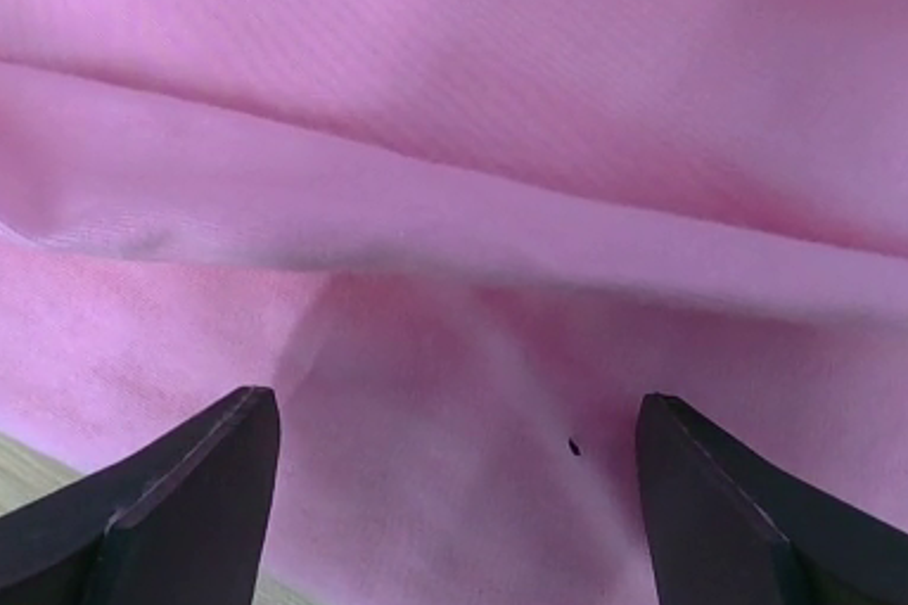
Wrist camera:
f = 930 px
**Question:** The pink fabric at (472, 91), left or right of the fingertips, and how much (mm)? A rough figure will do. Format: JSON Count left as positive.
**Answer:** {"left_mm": -3}

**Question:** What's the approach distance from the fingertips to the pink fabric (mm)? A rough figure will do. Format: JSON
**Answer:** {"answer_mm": 42}

